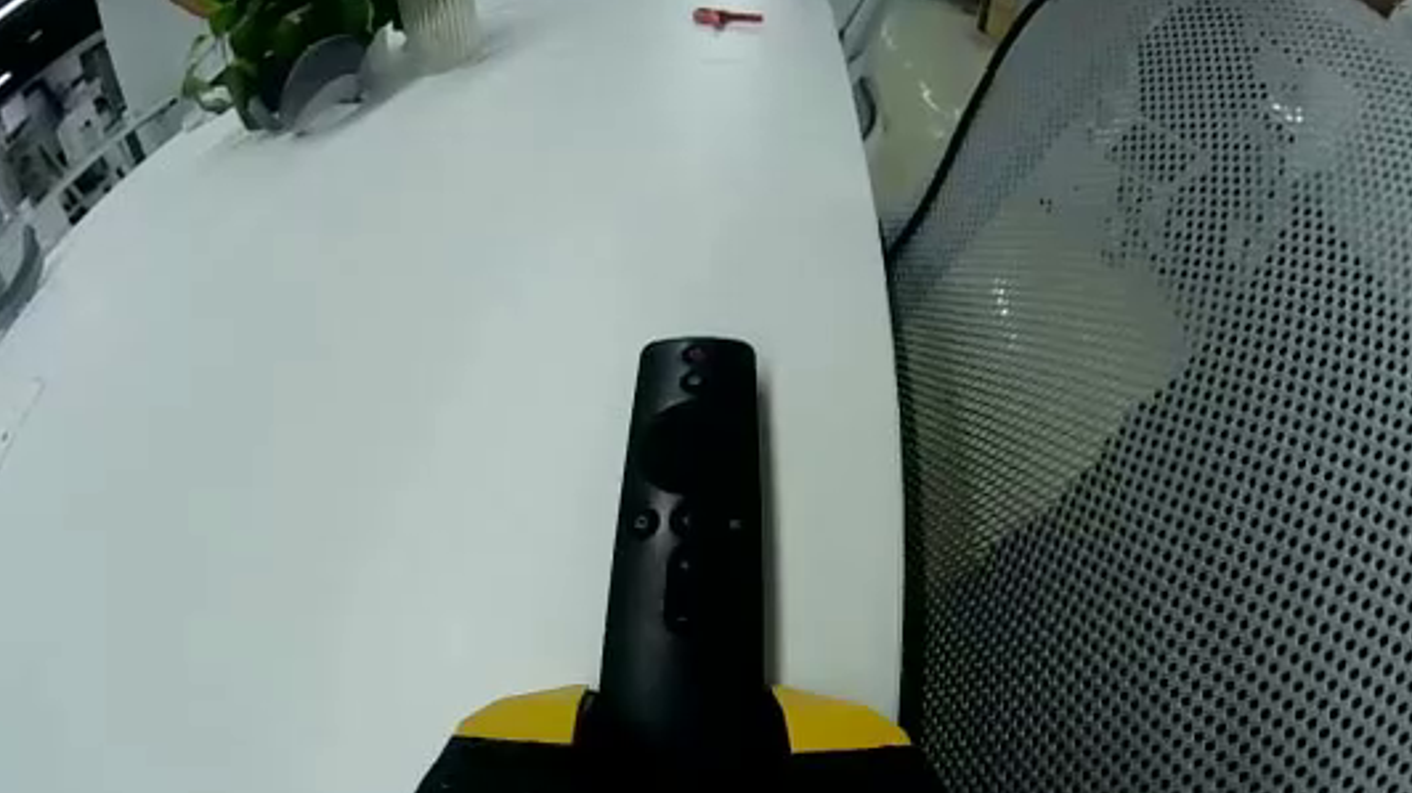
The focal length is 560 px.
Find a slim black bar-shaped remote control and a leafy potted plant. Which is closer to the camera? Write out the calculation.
Slim black bar-shaped remote control: pixel (683, 717), depth ≈ 9.9 cm
Leafy potted plant: pixel (293, 27), depth ≈ 36.1 cm
Comparison: 9.9 < 36.1
Closer: slim black bar-shaped remote control
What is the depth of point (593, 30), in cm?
53.2
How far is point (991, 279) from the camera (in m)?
0.180
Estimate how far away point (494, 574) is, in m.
0.146
